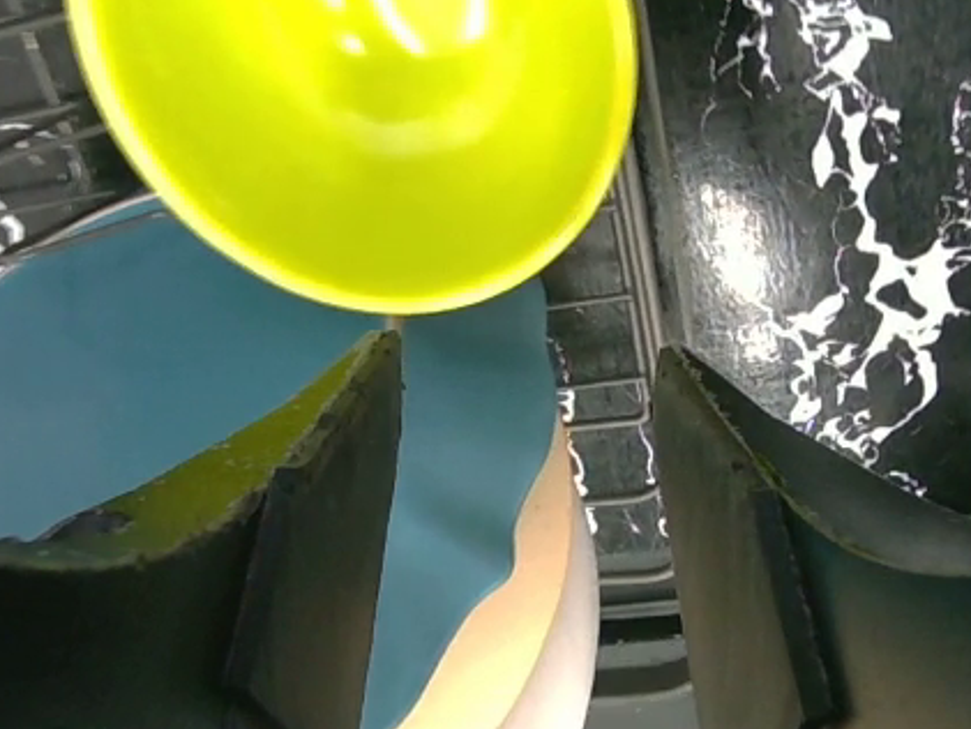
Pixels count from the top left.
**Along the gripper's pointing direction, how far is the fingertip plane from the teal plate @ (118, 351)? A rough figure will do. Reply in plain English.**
4 cm.

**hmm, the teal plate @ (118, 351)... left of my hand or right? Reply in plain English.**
Going by the photo, left.

